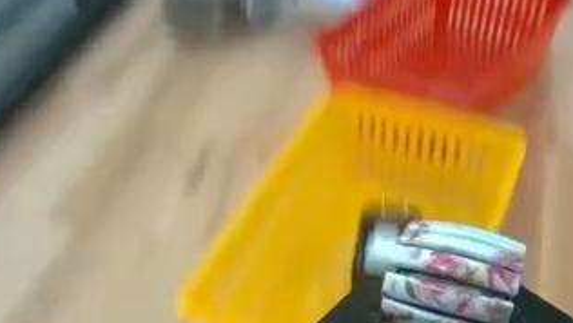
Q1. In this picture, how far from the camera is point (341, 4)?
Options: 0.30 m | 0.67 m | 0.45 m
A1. 0.45 m

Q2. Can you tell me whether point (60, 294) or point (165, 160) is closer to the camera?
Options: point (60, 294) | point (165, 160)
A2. point (60, 294)

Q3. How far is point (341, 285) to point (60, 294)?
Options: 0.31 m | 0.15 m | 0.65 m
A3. 0.15 m

